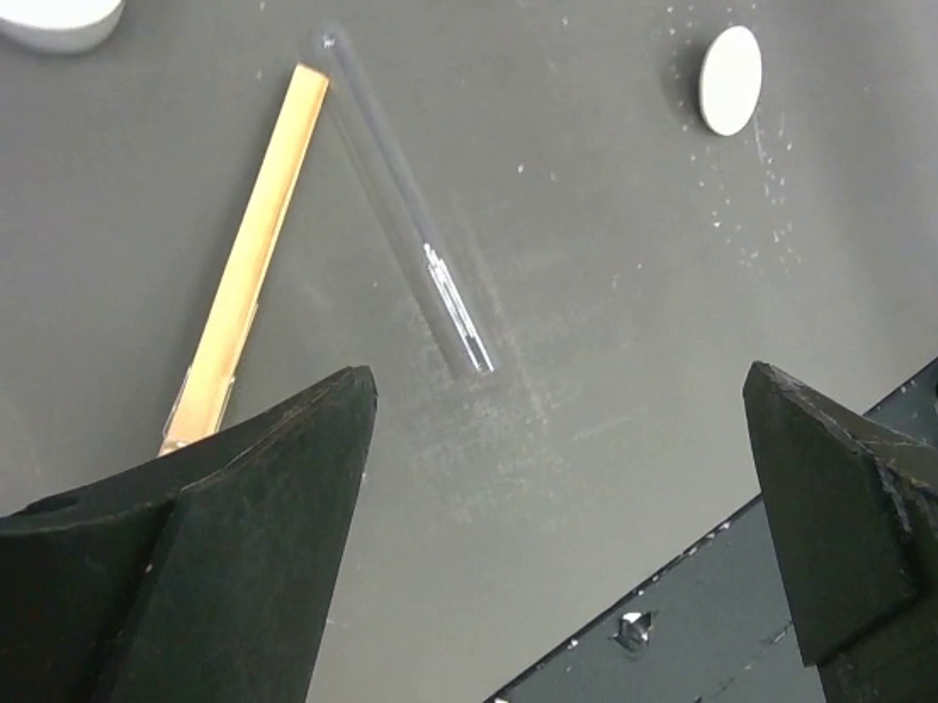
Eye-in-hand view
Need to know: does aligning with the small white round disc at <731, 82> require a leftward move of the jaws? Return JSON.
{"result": false}
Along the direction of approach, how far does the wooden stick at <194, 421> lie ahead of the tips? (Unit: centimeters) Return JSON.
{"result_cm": 2.1}
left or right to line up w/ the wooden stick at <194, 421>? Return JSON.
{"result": "left"}
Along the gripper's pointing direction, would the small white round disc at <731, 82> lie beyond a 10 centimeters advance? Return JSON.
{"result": true}
